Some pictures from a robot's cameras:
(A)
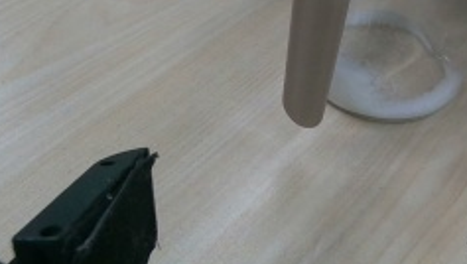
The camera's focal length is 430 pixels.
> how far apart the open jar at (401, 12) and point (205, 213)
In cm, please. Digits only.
10.4
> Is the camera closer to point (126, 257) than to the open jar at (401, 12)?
yes
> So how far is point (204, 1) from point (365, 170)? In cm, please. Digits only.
14.2
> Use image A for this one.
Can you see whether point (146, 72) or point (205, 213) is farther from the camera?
point (146, 72)
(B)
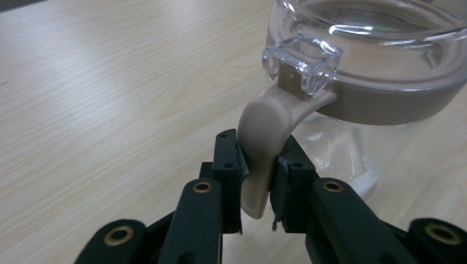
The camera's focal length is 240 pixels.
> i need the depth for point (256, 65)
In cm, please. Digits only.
24.4
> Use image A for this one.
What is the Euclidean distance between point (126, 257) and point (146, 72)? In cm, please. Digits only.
14.5
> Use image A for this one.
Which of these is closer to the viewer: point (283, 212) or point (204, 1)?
point (283, 212)
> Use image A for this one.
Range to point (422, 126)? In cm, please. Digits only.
18.7
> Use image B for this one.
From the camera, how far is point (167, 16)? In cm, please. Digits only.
32.2
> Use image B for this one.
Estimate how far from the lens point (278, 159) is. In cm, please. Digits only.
8.6
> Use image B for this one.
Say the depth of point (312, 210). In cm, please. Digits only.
7.3
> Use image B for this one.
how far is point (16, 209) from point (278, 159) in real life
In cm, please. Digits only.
17.0
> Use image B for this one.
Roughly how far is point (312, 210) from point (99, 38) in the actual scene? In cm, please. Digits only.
31.3
